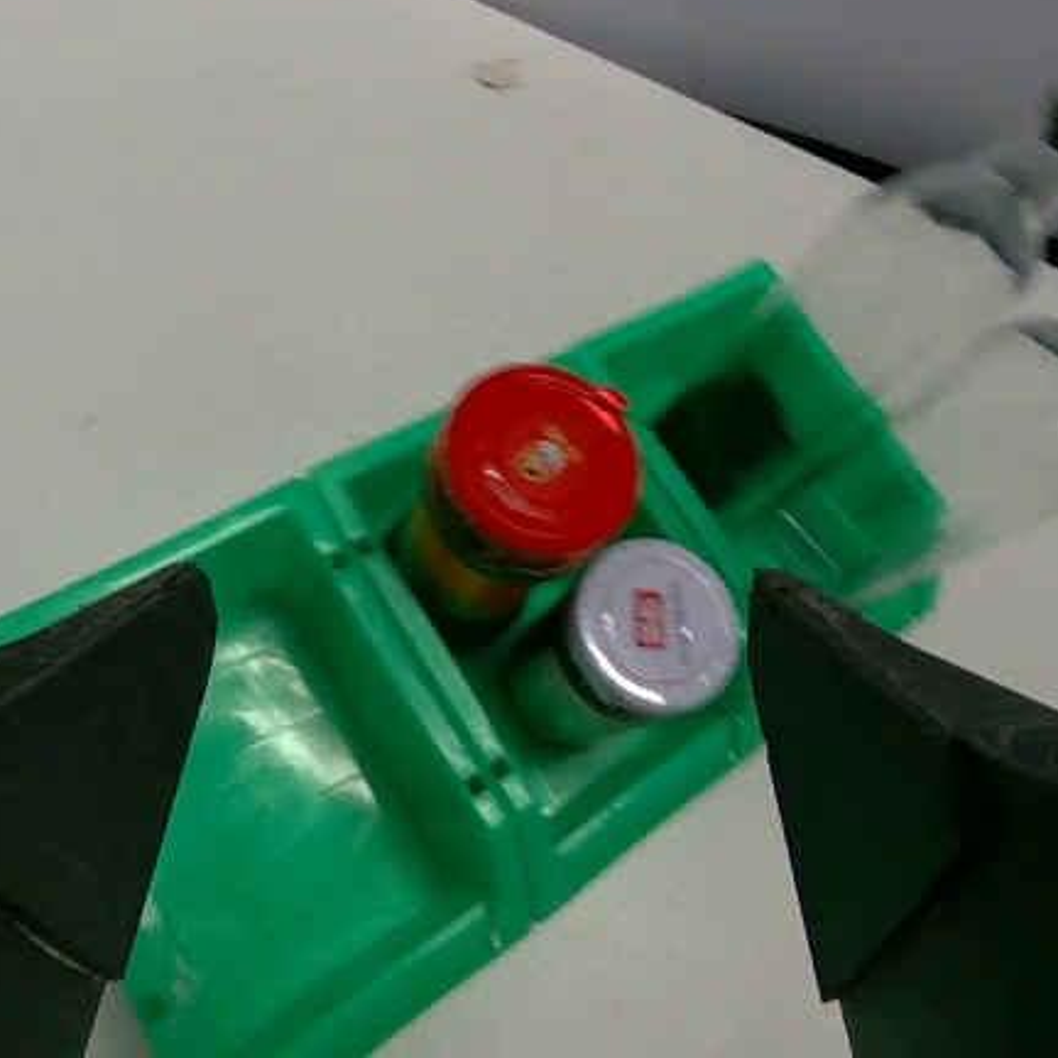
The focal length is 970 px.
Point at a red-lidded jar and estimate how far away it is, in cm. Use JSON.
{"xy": [532, 468], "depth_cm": 29.8}
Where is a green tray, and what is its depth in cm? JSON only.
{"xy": [373, 831], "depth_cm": 37.0}
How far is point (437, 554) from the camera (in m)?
0.328
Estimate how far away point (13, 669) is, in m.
0.098
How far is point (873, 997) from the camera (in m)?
0.097
